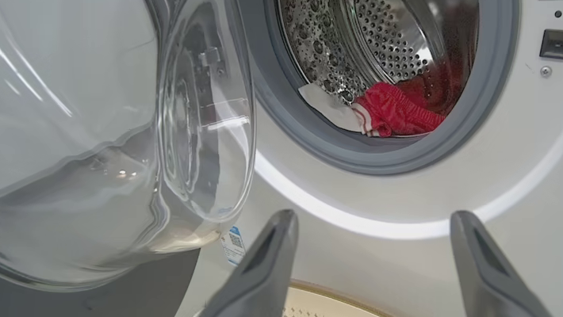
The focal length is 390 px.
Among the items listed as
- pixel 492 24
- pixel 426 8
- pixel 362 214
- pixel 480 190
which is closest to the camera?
pixel 492 24

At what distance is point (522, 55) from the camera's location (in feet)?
0.939

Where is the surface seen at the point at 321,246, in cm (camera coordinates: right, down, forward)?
(5.2, 11.6, 51.8)

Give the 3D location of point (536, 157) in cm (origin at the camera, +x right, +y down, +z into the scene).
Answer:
(21.5, -0.4, 30.4)

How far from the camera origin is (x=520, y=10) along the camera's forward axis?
0.278m

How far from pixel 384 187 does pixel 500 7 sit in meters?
0.210

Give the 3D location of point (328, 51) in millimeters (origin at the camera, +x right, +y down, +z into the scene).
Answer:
(85, -190, 724)

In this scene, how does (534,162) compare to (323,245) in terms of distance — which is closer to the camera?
(534,162)

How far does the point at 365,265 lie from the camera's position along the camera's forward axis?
1.580 feet

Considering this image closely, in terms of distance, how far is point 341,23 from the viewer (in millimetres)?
758

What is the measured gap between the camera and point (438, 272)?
407 millimetres

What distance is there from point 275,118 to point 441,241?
0.243 m

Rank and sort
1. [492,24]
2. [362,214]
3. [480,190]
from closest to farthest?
[492,24]
[480,190]
[362,214]

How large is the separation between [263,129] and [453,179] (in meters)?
0.246

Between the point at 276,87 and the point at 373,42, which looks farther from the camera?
the point at 373,42

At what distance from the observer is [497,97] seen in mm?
311

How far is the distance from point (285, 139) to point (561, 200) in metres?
0.314

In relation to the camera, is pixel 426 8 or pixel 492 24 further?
pixel 426 8

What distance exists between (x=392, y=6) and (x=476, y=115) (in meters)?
0.452

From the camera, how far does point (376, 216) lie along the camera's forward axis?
0.452 m

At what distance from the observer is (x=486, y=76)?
30.7cm

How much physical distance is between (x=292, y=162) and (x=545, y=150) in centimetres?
29.6

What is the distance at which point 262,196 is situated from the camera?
54.8cm
